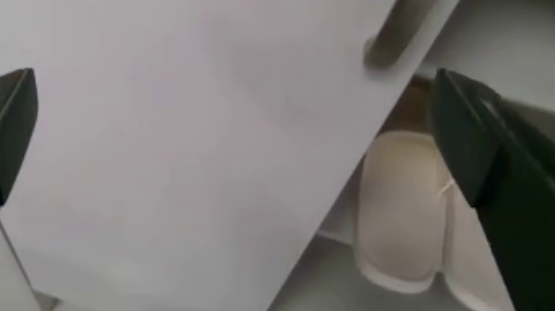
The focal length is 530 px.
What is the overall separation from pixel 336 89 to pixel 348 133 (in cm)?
3.2

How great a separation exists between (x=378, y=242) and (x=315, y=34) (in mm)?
314

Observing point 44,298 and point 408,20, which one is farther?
point 44,298

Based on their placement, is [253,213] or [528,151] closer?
[528,151]

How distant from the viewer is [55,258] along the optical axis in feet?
1.703

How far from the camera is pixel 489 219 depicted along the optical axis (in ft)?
0.366

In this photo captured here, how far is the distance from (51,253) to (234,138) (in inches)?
12.29

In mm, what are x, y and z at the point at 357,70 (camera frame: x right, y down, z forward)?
(34, -38, 240)

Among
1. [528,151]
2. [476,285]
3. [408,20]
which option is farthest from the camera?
[476,285]

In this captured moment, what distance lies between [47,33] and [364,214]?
348 millimetres

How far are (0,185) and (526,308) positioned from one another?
0.323 ft

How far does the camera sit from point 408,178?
0.545 meters

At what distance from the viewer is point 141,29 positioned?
241mm

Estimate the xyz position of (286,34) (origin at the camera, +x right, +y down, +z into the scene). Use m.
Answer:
(0.003, -0.053, 0.230)

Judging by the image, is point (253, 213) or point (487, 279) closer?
point (253, 213)

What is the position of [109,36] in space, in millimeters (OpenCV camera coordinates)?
(-82, -58, 247)

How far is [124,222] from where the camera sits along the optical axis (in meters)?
0.412

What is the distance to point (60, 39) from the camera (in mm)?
254

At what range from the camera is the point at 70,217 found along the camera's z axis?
1.406 ft

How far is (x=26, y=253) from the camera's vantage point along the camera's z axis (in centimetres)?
52.7

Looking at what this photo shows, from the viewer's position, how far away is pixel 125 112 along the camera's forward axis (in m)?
0.294

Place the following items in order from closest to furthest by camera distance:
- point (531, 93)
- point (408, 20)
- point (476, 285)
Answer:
point (408, 20) < point (531, 93) < point (476, 285)

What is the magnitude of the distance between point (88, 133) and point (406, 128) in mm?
355
